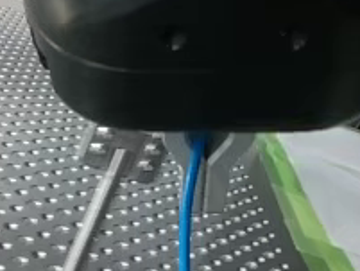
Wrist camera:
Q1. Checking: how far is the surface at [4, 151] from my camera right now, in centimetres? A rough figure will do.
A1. Close to 40 cm.

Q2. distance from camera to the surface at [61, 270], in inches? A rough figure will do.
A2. Around 12 in.

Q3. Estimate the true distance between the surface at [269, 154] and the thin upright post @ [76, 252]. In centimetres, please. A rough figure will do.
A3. Approximately 42 cm.

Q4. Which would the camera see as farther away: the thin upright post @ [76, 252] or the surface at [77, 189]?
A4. The surface at [77, 189].

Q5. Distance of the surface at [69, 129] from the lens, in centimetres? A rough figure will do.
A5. It's roughly 47 cm from the lens.

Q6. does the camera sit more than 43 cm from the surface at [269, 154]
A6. Yep.

